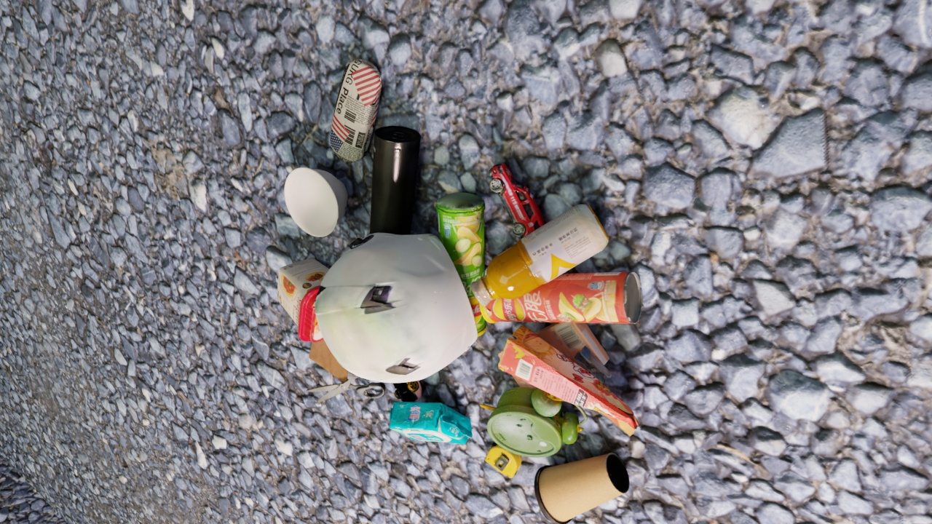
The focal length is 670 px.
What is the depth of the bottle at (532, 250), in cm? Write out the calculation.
Edge pixels: (474, 295), (599, 221)
Real span across the view ≈ 19.2 cm
Span in pixels = sqrt((599 - 474)^2 + (295 - 221)^2) = 145 px
Depth = focal length * real span / span in pixels = 670 * 19.2 / 145 = 88.7 cm
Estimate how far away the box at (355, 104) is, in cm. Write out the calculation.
Edge pixels: (367, 62), (344, 160)
Real span across the view ≈ 15.5 cm
Span in pixels = sqrt((367 - 344)^2 + (160 - 62)^2) = 101 px
Depth = focal length * real span / span in pixels = 670 * 15.5 / 101 = 102.8 cm
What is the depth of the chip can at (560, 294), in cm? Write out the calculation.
Edge pixels: (478, 307), (641, 307)
Real span across the view ≈ 22.4 cm
Span in pixels = 641 - 478 = 163 px
Depth = focal length * real span / span in pixels = 670 * 22.4 / 163 = 92.1 cm
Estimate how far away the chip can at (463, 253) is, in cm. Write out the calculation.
Edge pixels: (477, 195), (478, 336)
Real span across the view ≈ 21.1 cm
Span in pixels = sqrt((478 - 477)^2 + (336 - 195)^2) = 141 px
Depth = focal length * real span / span in pixels = 670 * 21.1 / 141 = 100.3 cm
